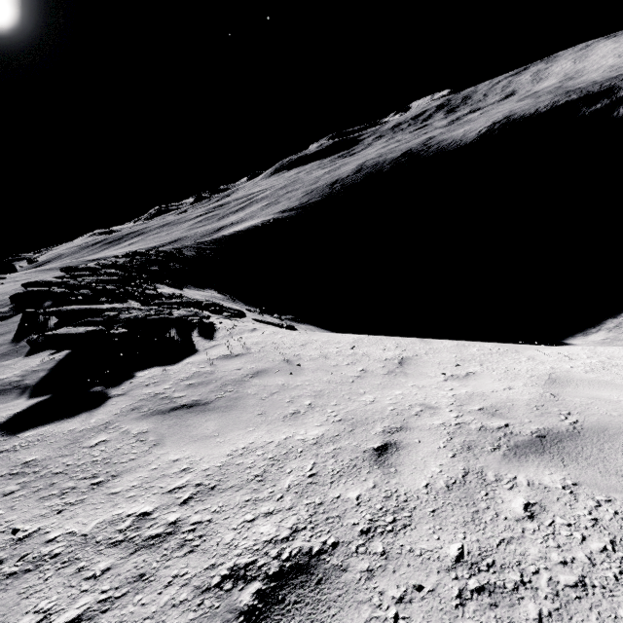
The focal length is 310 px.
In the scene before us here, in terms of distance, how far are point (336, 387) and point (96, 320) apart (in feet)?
21.0

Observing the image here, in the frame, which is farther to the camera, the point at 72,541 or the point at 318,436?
the point at 318,436

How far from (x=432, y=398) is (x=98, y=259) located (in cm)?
9104

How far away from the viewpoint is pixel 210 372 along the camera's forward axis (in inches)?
216

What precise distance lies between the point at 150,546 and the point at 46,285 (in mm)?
20428

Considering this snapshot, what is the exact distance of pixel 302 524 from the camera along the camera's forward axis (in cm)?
203

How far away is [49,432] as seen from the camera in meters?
3.82

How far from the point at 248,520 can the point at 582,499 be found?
2.15m

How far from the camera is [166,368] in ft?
19.3

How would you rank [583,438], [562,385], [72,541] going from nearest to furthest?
[72,541] → [583,438] → [562,385]

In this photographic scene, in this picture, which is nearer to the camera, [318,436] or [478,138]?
[318,436]

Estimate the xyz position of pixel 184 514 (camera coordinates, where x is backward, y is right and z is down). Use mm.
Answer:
(-2264, -923, 1475)

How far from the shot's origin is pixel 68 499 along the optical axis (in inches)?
104

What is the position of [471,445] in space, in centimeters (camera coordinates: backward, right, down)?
(-275, 141, 118)

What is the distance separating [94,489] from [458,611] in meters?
2.92

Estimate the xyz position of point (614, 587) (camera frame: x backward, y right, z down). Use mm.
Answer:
(-1403, 1366, 1243)

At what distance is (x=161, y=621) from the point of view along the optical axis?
1.49 meters

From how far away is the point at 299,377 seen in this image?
5.12 metres

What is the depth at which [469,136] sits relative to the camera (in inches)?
2783

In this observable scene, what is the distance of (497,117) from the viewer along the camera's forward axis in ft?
239

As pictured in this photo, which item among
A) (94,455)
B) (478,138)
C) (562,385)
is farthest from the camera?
(478,138)

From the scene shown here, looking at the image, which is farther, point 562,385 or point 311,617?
point 562,385

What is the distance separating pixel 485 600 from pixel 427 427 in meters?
1.82
